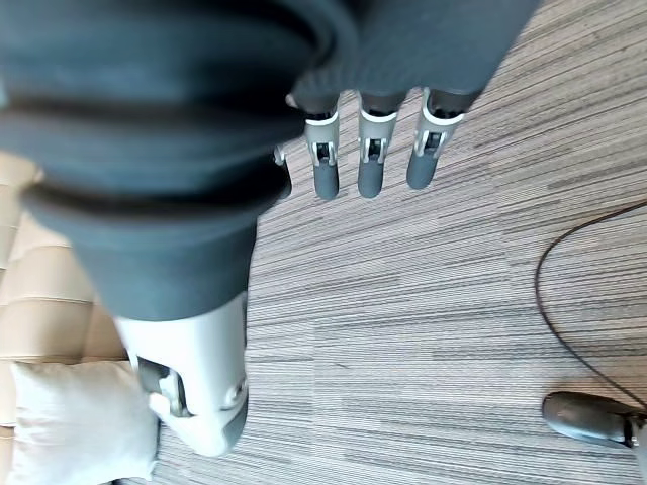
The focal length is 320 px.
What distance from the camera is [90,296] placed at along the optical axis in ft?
3.732

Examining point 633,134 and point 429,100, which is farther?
point 633,134

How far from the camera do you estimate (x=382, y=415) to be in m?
0.677

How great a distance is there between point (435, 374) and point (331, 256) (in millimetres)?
364

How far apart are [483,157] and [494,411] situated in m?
0.493

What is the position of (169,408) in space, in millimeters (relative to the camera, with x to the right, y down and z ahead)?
(-44, 47, 101)

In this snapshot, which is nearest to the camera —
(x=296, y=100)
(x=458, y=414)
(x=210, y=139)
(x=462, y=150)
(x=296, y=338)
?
(x=210, y=139)

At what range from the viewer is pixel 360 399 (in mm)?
711

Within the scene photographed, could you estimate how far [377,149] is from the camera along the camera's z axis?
14.8 cm

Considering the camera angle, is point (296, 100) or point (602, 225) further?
point (602, 225)

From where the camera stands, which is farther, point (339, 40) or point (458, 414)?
point (458, 414)

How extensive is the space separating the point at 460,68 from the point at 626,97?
0.735 metres

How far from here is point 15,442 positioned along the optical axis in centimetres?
86.5

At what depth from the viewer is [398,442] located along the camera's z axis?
64.8 cm

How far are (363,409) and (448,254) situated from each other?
384mm

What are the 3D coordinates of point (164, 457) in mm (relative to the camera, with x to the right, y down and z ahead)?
(-458, 629, 1016)

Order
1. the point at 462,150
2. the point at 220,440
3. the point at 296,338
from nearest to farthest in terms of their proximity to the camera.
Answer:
the point at 220,440
the point at 462,150
the point at 296,338

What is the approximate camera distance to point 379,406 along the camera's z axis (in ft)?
2.248

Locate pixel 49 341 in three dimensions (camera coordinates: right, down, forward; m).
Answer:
(-0.827, 0.260, 1.016)

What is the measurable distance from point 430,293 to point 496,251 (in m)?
0.149

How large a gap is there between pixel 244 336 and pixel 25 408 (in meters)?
1.166

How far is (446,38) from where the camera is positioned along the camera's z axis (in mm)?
70

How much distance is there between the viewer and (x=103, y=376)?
999mm
